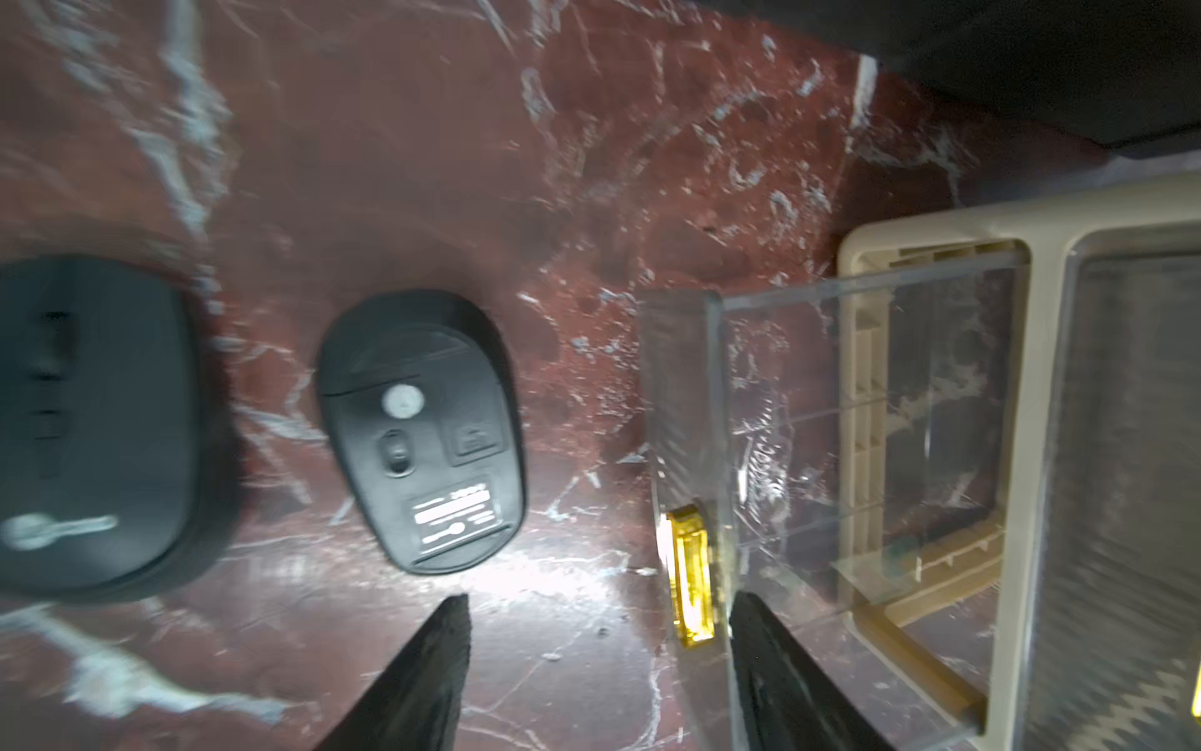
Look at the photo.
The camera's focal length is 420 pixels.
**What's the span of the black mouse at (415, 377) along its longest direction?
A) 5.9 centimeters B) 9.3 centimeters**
B)

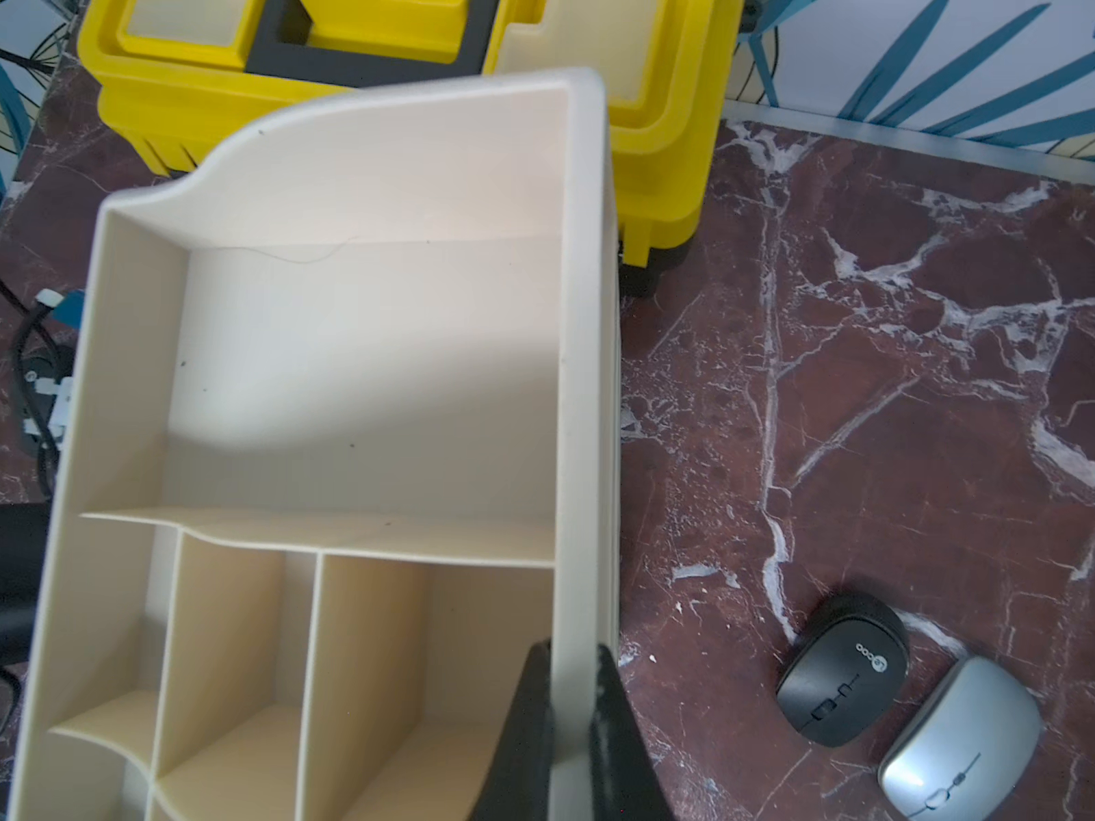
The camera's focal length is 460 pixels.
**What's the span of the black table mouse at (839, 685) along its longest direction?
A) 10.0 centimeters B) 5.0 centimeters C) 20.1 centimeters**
A)

